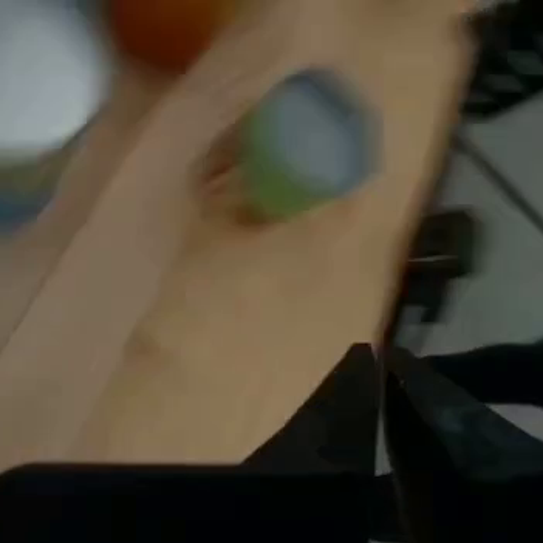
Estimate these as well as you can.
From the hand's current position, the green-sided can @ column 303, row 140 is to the left.
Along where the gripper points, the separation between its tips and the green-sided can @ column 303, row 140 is 0.171 m.
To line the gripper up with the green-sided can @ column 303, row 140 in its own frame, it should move 0.028 m left and 0.037 m up.
